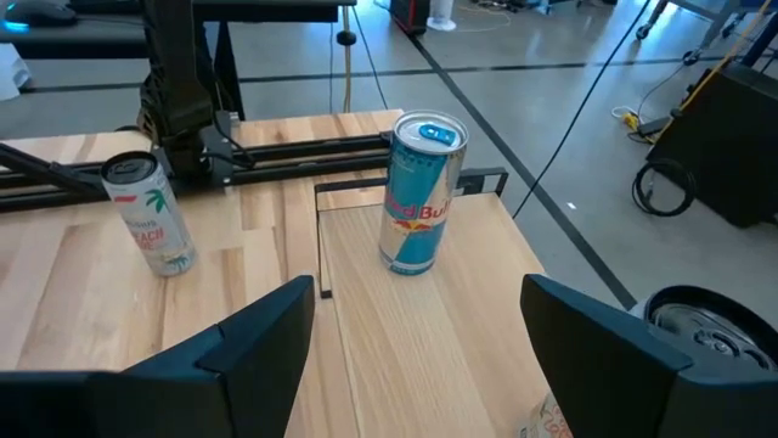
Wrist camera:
(1) To make the blue-tab can at 430,134 bump the white can at 136,183 by a sideways shove, should the shove go leftward or rightward, as the camera sees it?
Solution: Leftward
(2) Suppose a detector swapped the horizontal pixel positions of the blue-tab can at 430,134 and the white can at 136,183, with x growing rightward. Would the x-value it gives the white can at 136,183 be too large or too small?
Solution: Too large
